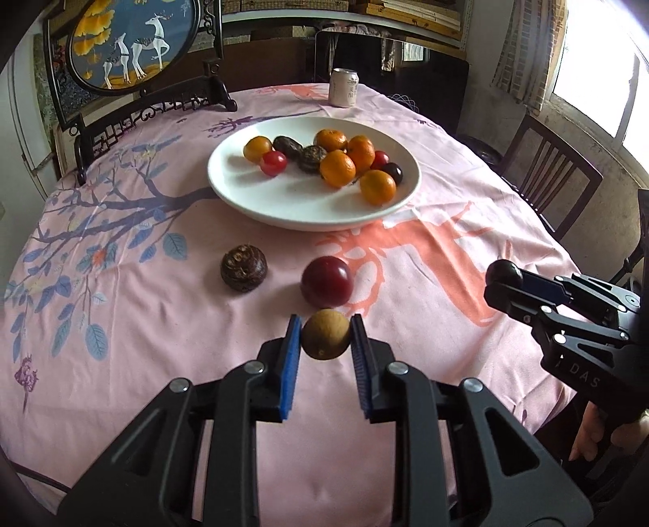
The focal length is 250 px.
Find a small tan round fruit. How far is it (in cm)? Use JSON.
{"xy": [325, 333], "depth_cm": 10.5}
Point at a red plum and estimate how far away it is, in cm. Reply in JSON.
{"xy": [327, 281], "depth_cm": 17.5}
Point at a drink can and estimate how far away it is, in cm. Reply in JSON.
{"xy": [344, 87], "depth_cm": 45.8}
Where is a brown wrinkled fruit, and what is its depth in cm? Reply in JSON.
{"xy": [243, 268], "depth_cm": 18.7}
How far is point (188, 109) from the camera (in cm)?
44.7
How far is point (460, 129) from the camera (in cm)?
135.5
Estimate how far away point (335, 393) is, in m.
0.151
